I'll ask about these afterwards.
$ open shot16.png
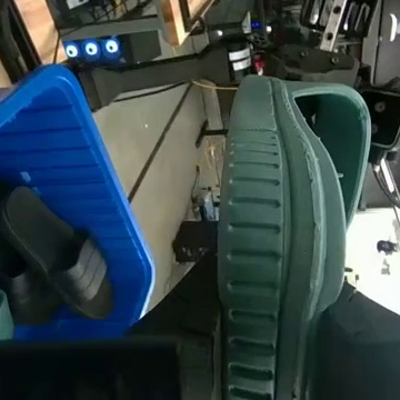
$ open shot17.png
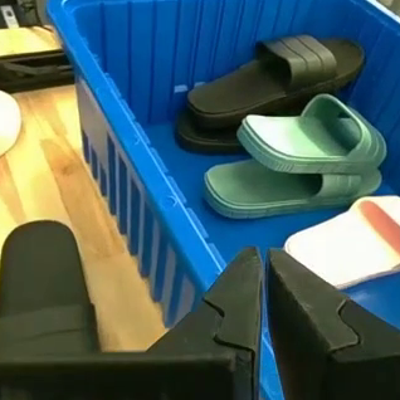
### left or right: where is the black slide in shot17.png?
Left.

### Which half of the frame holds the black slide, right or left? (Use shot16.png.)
Left.

